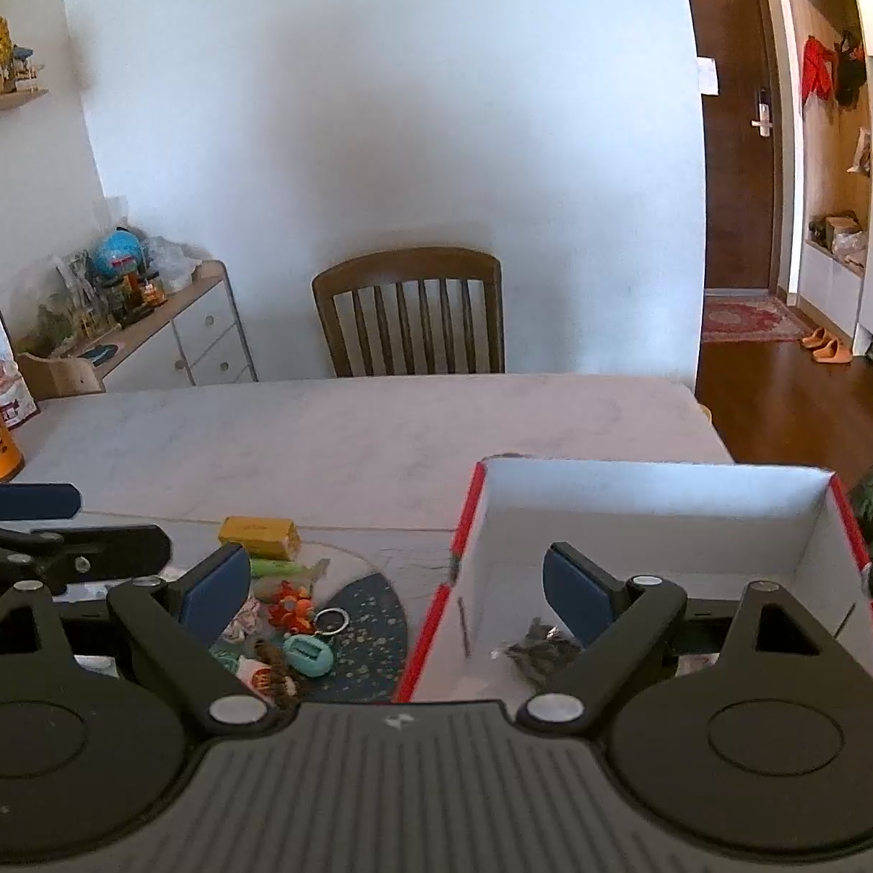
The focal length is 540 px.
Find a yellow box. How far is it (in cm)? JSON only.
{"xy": [258, 535], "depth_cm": 47.1}
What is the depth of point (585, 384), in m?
0.654
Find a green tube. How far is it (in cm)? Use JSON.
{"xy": [271, 568], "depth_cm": 45.5}
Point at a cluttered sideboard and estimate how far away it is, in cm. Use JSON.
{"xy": [172, 329], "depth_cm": 116.0}
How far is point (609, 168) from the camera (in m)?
1.110
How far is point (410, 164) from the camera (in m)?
1.196
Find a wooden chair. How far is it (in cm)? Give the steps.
Location: (401, 315)
Opposite edges: (317, 314), (502, 309)
Span in the image = √((502 - 317)² + (314 - 309)²) = 185 px
Actual span ≈ 43.6 cm
Distance from the camera = focal length × actual span / span in the image = 540 × 43.6 / 185 = 127.3 cm
